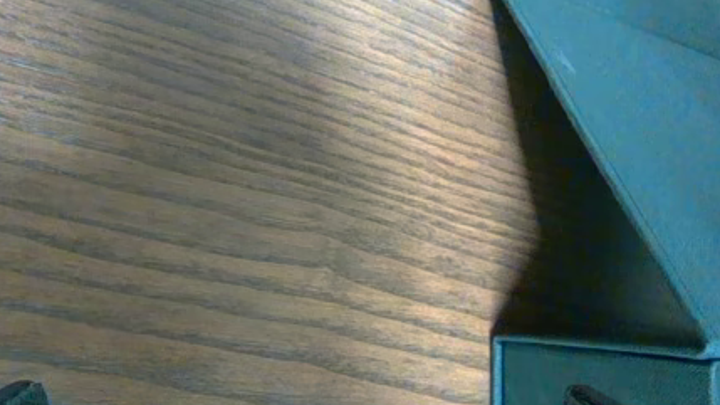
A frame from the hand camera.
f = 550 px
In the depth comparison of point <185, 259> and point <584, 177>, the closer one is point <185, 259>.
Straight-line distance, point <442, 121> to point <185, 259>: 0.12 m.
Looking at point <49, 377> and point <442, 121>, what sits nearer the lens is point <49, 377>.
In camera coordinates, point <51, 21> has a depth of 0.15 m.
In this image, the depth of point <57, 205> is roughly 0.15 m.
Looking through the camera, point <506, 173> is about 0.25 m away.
